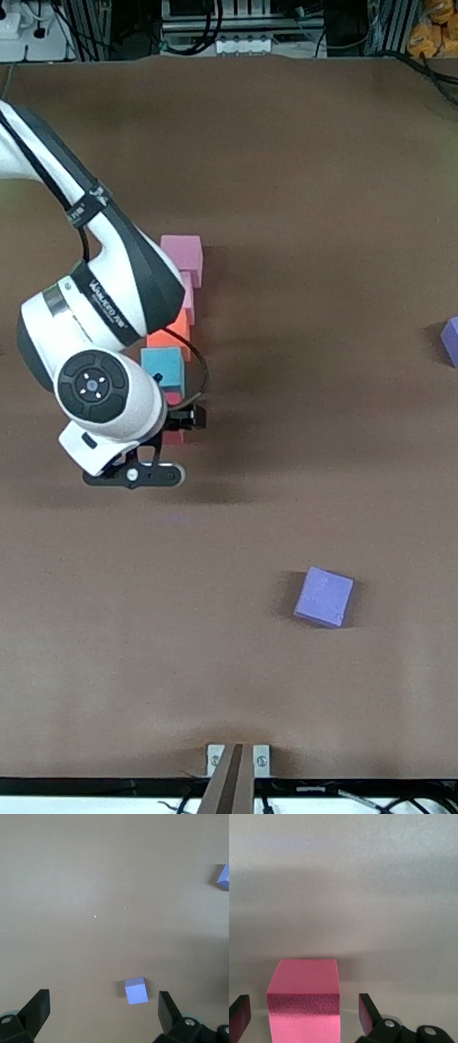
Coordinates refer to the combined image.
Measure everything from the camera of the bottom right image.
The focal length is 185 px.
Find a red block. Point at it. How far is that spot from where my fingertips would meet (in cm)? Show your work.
Where the fingertips would meet: at (305, 996), depth ~ 16.4 cm
Red block: at (303, 998), depth ~ 13.9 cm
Forward = object depth - fingertip depth = 13.9 - 16.4 = -2.5 cm
Right of the fingertips ~ 0.0 cm
Down from the fingertips ~ -0.7 cm
Total distance = sqrt(forward**2 + right**2 + down**2) = sqrt((-2.5)**2 + 0.0**2 + (-0.7)**2) = 2.6 cm
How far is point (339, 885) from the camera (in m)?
0.171
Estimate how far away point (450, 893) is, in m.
0.169
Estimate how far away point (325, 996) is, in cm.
13.8
